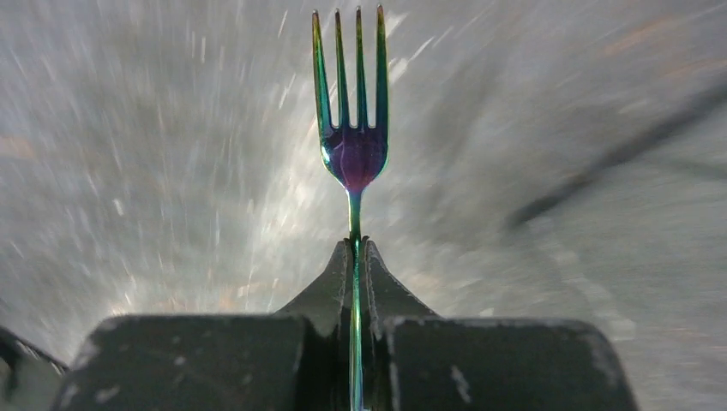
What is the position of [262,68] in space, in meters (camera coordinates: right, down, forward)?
(-0.061, -0.085, 0.227)

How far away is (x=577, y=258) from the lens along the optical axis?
0.216 metres

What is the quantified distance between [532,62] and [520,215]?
0.280ft

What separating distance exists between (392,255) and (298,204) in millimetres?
69

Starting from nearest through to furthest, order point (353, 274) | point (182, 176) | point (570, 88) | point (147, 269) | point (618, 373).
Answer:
point (618, 373)
point (353, 274)
point (570, 88)
point (182, 176)
point (147, 269)

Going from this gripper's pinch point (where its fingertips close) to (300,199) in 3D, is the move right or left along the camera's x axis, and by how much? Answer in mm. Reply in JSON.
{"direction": "left", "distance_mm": 38}

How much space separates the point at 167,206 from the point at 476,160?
21.0cm

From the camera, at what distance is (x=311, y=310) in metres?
0.080

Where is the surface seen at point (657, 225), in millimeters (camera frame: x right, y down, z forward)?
(165, 11, 205)

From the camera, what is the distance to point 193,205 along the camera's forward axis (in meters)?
0.257

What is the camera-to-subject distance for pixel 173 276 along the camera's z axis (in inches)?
10.73

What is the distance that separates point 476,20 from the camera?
20.0 cm

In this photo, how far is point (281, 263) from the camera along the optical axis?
25.3cm

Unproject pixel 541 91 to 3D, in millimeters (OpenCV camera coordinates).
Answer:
(98, -63, 202)

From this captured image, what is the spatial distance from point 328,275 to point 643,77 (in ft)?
0.652

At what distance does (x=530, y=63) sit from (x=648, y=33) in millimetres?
57

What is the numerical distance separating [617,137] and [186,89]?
259mm

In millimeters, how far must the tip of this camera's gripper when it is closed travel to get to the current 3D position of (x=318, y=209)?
95

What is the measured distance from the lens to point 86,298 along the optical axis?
0.959 feet

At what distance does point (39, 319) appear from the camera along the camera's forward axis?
12.07 inches

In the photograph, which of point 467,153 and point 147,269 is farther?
point 147,269

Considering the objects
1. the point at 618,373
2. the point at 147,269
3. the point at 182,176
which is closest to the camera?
the point at 618,373

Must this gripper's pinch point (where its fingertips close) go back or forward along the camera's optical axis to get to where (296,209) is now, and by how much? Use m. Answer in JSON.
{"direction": "forward", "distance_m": 0.093}

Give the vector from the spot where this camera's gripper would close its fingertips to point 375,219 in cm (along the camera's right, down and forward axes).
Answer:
(1.0, -0.9, 8.5)

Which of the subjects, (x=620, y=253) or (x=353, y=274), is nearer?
(x=353, y=274)

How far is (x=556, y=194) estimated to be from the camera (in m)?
0.211

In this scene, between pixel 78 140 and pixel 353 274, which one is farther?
pixel 78 140
